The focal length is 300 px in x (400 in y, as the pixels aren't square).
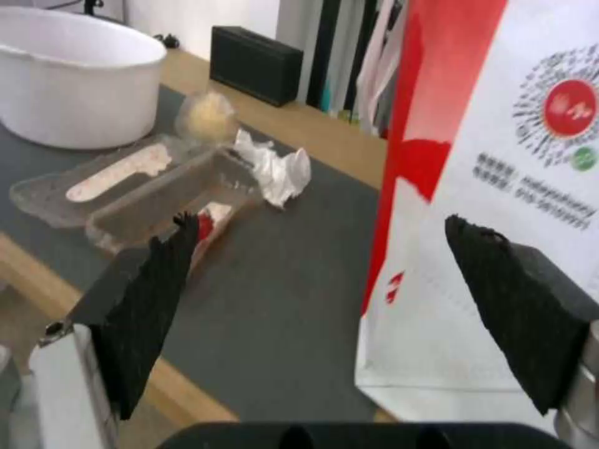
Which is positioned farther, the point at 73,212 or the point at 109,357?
the point at 73,212

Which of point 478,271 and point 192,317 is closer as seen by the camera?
point 478,271

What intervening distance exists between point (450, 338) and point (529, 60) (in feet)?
0.441

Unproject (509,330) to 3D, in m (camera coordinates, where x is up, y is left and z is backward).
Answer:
(-0.025, -0.064, -0.092)

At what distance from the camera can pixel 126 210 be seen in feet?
1.021

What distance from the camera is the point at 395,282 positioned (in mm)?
229

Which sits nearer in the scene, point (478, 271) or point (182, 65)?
point (478, 271)

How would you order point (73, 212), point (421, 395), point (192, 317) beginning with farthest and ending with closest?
point (73, 212) > point (192, 317) > point (421, 395)

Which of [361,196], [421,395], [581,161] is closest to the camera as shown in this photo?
[581,161]

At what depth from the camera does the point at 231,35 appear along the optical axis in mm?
751

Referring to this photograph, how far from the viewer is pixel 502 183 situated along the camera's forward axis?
0.178 m

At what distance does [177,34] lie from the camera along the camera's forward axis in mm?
945

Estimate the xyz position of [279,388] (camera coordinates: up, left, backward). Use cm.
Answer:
(-10.0, 1.6, -24.6)

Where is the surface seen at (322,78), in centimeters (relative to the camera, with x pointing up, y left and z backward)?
(34.4, -7.2, -95.7)

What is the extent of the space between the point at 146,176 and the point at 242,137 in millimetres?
144

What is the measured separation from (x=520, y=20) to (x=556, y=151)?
0.056m

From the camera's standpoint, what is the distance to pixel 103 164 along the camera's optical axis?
14.98 inches

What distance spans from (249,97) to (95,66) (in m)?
0.428

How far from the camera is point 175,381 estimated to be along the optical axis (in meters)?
0.230

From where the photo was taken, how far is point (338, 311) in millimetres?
319

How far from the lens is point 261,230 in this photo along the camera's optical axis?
1.245 ft

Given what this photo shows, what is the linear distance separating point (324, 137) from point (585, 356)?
0.615 metres

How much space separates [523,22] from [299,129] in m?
0.528
